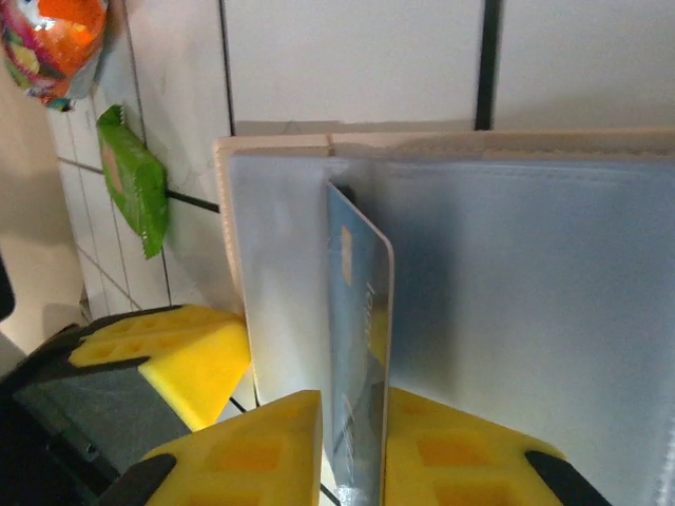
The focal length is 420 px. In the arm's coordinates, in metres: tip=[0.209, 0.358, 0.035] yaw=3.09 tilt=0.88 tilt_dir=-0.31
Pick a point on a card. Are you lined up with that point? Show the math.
Card: pixel (360, 316)
Going straight down, the gripper lands at: (347, 410)
Offset right in the picture ~ 0.005 m
Offset up in the picture ~ 0.025 m
Picture right, in the arm's axes = (cos(yaw), sin(yaw)) = (cos(3.09), sin(3.09)) = (-0.999, 0.052)
Picture up, in the arm's axes = (-sin(yaw), cos(yaw)) = (-0.052, -0.999)
Move = offset right * picture right + offset up * picture up = 0.005 * (-0.999, 0.052) + 0.025 * (-0.052, -0.999) = (-0.006, -0.025) m
Target = tip + move = (0.209, 0.358) + (-0.006, -0.025) = (0.203, 0.333) m
Length of the move = sqrt((-0.006)**2 + (-0.025)**2) = 0.026 m
Lined up (within 0.02 m)? 0.026 >= 0.02, so no
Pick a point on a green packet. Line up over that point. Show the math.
Green packet: pixel (135, 189)
Going straight down, the gripper lands at: (347, 410)
Offset right in the picture ~ -0.159 m
Offset up in the picture ~ 0.039 m
Picture right, in the arm's axes = (cos(yaw), sin(yaw)) = (cos(3.09), sin(3.09)) = (-0.999, 0.052)
Picture up, in the arm's axes = (-sin(yaw), cos(yaw)) = (-0.052, -0.999)
Move = offset right * picture right + offset up * picture up = -0.159 * (-0.999, 0.052) + 0.039 * (-0.052, -0.999) = (0.157, -0.047) m
Target = tip + move = (0.209, 0.358) + (0.157, -0.047) = (0.366, 0.311) m
Length of the move = sqrt(0.157**2 + (-0.047)**2) = 0.164 m
Lined up to begin with (within 0.02 m)? 0.164 >= 0.02, so no
